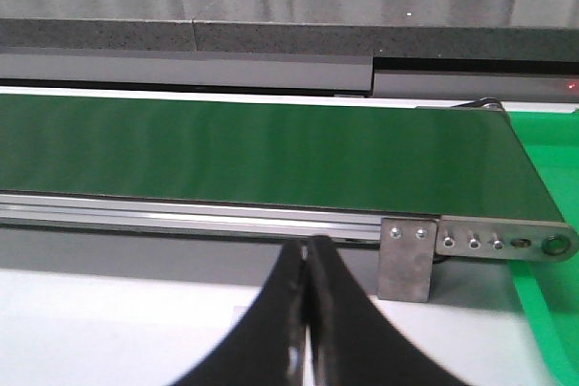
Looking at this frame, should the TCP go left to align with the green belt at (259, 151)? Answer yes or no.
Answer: Yes
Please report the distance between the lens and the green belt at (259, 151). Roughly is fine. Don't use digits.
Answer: Thirty-six centimetres
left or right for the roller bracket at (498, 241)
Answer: Right
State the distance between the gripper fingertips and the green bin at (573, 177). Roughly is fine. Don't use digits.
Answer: Forty centimetres
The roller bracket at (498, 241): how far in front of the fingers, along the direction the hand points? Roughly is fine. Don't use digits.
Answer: Fourteen centimetres
